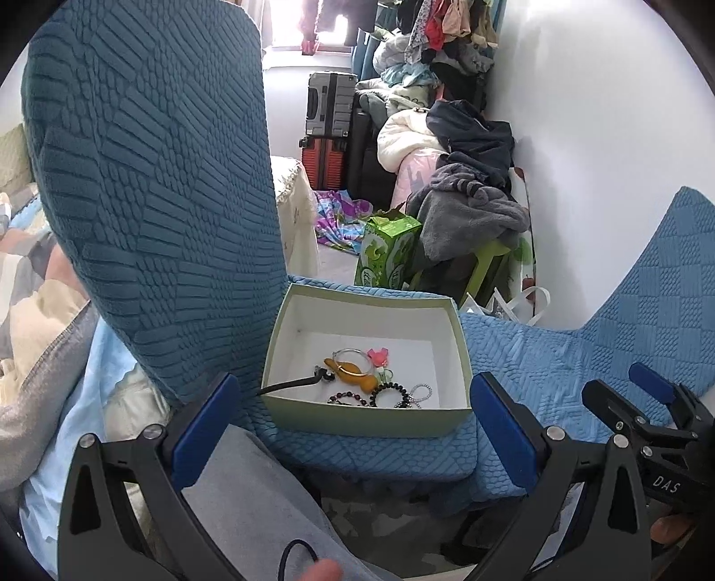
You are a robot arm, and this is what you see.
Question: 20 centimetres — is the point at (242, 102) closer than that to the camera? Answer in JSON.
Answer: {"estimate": false}

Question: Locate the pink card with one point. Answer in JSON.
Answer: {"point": null}

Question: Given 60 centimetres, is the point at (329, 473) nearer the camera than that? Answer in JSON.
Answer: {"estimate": true}

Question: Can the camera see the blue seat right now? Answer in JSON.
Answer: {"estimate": true}

